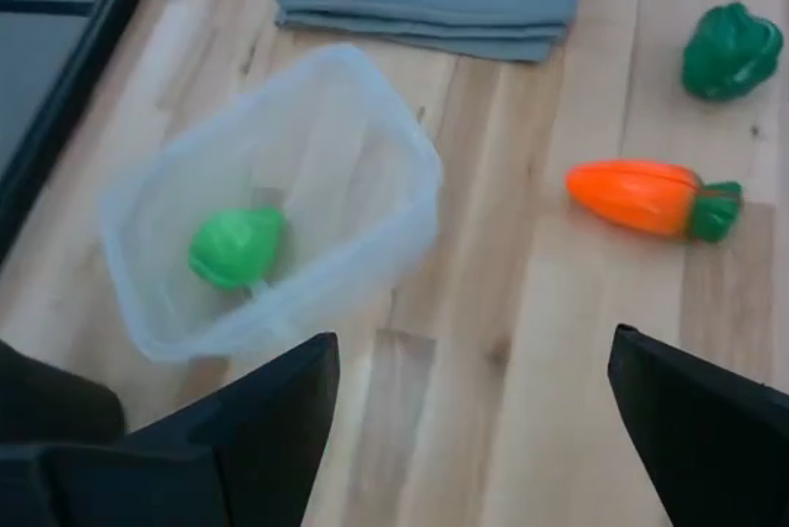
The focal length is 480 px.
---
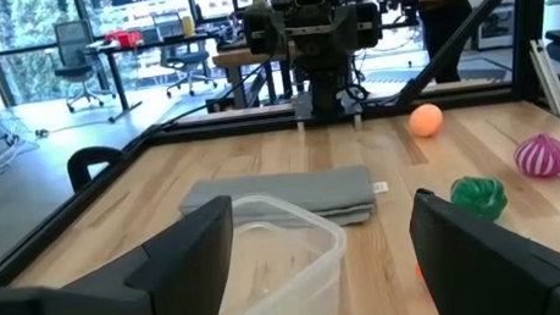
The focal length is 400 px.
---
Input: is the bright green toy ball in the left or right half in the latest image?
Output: Right
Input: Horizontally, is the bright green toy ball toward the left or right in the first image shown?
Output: Left
